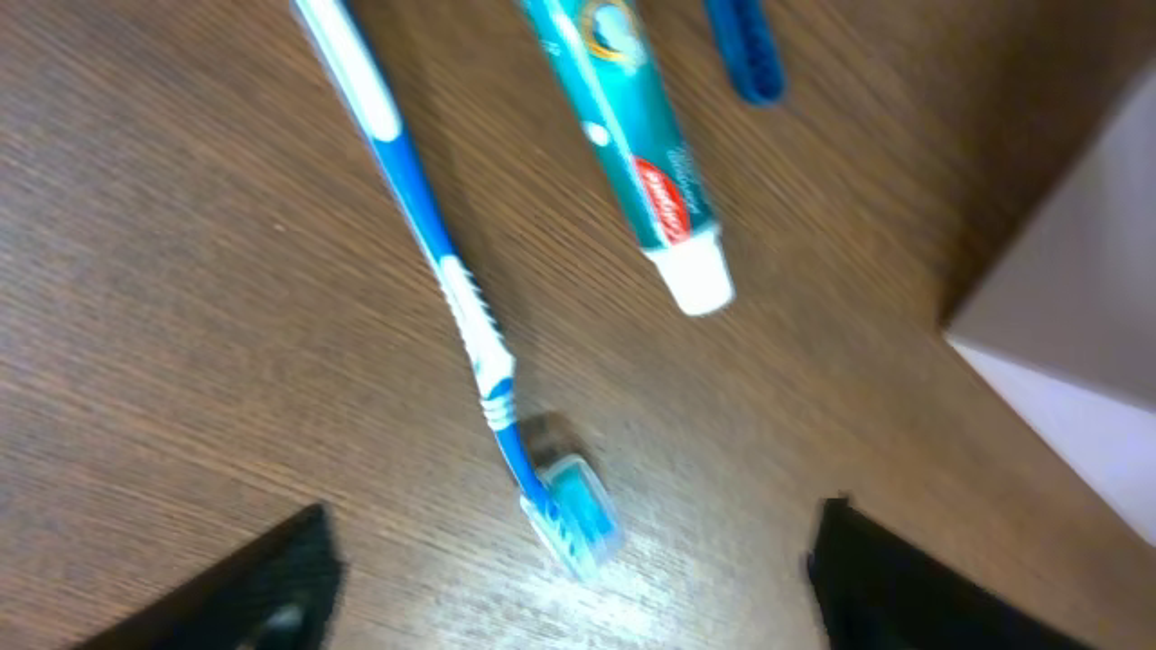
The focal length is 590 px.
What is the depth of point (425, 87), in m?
0.15
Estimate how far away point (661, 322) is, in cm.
18.3
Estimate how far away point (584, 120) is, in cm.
14.9
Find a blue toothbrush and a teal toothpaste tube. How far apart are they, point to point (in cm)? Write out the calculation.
Blue toothbrush: pixel (568, 508), depth ≈ 18.4 cm
Teal toothpaste tube: pixel (591, 37), depth ≈ 13.8 cm
Offset across the image ≈ 12.6 cm
Depth offset = 18.4 - 13.8 = 4.6 cm
Straight-line distance = √(offset across the image² + depth offset²) = √(12.6² + 4.6²) = 13.4 cm
